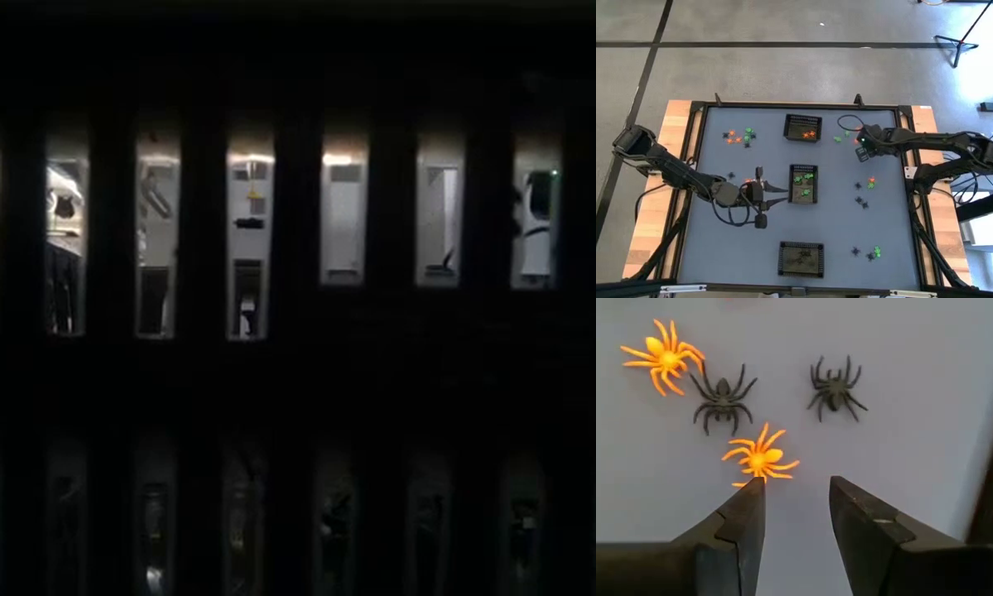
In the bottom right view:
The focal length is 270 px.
How far to the left or right of where the gripper is pointing is the orange spider at (760, 459)? [cm]
Answer:
Left 1.6 centimetres
How much more forward travel do the fingers need to be level with the orange spider at (760, 459)? [cm]
Answer:
1.6 centimetres
